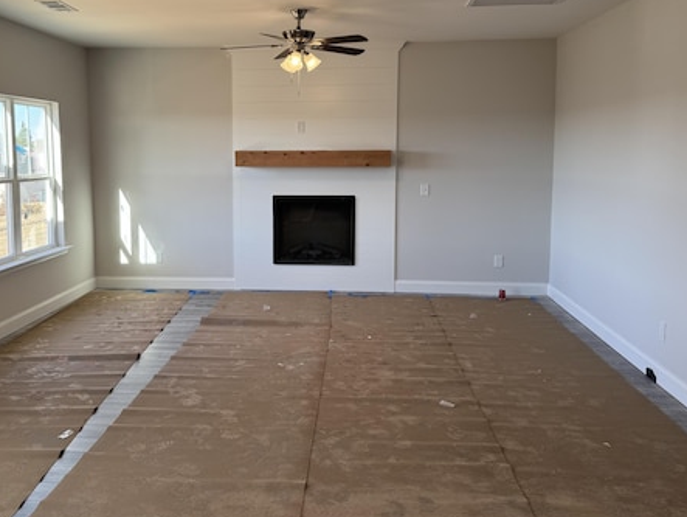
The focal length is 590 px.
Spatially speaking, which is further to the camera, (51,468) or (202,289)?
(202,289)

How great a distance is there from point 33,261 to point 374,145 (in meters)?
3.33

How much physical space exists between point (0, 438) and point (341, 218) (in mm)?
3823

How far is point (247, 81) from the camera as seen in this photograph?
5.72m

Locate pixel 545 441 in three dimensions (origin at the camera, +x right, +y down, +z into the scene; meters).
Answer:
(1.00, 0.91, 3.11)

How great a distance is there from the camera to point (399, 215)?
5974 mm

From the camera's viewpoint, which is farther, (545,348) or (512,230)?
(512,230)

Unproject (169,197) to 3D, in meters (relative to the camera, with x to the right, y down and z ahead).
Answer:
(-1.81, -0.63, 5.93)

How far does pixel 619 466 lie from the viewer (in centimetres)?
292

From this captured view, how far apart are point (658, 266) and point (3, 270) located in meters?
4.65

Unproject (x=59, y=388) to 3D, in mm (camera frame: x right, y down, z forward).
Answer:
(-1750, 800, 3535)

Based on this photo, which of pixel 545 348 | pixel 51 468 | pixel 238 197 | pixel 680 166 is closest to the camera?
pixel 51 468

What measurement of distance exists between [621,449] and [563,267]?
282 centimetres

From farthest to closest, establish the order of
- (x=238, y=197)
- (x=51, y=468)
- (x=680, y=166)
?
(x=238, y=197) > (x=680, y=166) > (x=51, y=468)

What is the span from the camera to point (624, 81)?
429 centimetres

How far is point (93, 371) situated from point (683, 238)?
376 cm

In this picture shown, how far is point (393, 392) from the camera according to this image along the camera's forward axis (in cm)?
364

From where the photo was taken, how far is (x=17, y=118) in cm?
467

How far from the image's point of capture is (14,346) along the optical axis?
4.23 meters

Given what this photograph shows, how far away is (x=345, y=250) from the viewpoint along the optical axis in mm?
6103

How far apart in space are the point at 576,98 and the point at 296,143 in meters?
2.59

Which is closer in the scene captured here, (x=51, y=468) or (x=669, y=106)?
(x=51, y=468)

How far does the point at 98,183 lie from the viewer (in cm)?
590
